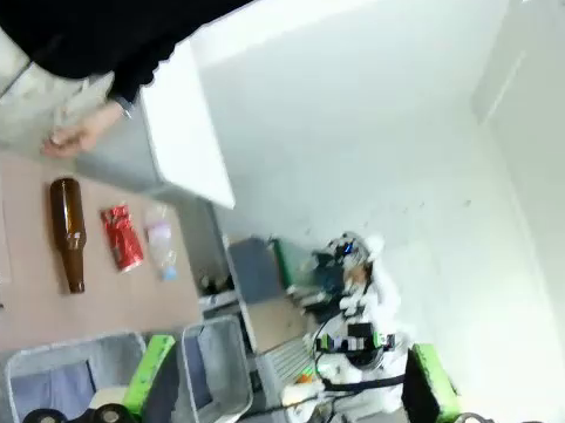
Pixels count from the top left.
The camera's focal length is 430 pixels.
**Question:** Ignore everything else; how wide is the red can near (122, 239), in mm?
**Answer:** 59

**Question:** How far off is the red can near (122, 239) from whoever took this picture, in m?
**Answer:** 0.791

